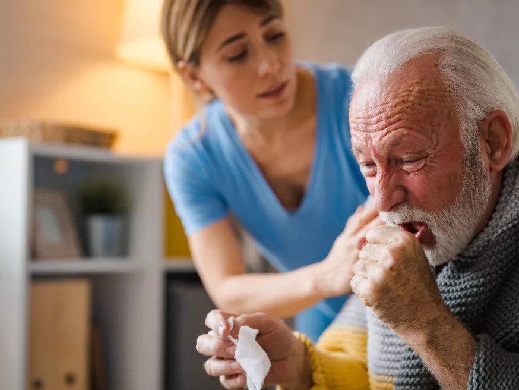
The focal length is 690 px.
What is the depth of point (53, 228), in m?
2.57
